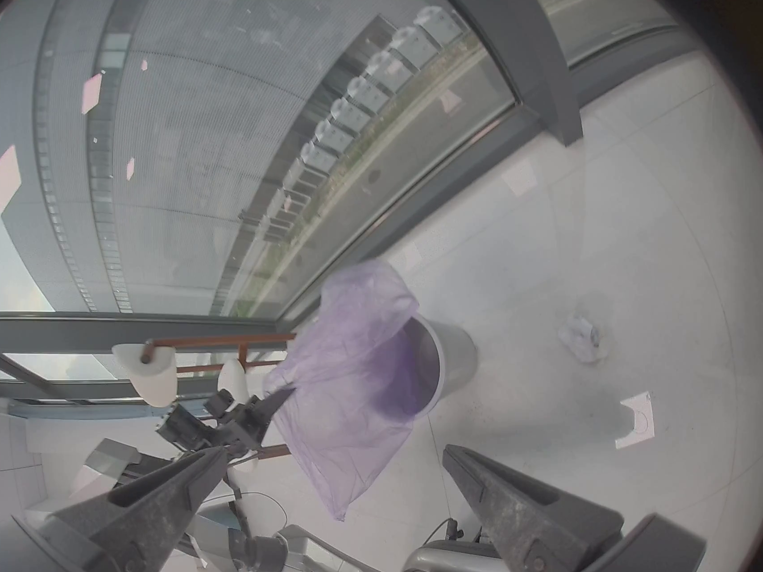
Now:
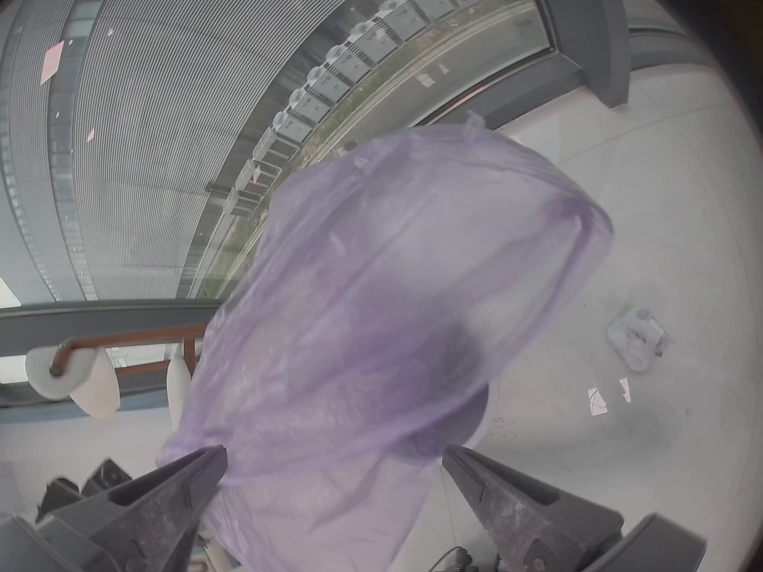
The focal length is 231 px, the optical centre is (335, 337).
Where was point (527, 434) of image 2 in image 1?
[500, 419]
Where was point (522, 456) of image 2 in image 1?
[498, 438]
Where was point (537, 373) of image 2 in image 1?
[503, 369]
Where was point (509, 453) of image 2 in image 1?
[488, 435]
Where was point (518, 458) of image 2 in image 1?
[495, 440]
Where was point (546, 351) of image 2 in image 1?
[509, 351]
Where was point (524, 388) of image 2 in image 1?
[495, 381]
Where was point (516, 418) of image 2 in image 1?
[491, 406]
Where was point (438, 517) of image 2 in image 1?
[436, 498]
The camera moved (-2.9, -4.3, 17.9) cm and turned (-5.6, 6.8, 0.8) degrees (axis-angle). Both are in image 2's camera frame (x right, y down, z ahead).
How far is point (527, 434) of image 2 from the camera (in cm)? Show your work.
Match in image 1: (500, 419)
Lens distortion: too large to triangulate
Depth: about 34.0 cm
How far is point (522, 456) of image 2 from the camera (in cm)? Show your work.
Match in image 1: (498, 438)
Lens distortion: too large to triangulate
Depth: about 34.3 cm
